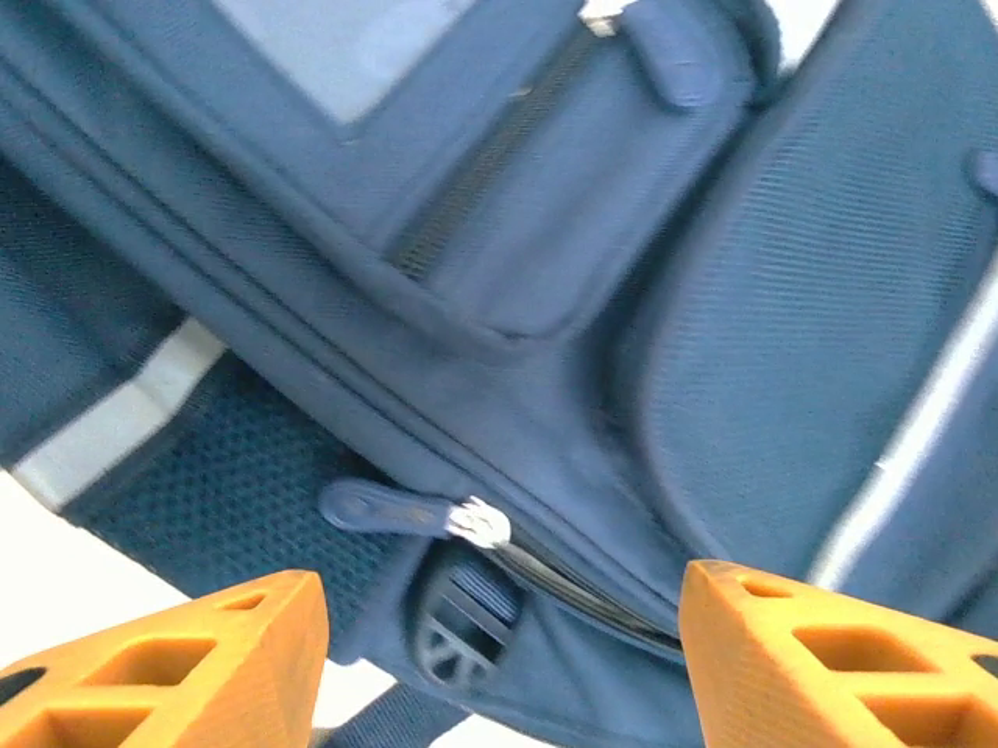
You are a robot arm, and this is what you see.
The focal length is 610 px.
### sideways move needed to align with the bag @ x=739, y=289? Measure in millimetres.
67 to the right

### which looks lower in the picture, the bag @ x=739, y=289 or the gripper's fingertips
the gripper's fingertips

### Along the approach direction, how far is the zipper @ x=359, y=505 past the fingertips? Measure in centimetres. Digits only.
4.1

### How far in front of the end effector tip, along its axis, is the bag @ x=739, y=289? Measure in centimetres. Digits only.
9.1

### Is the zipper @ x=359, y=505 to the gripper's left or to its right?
left

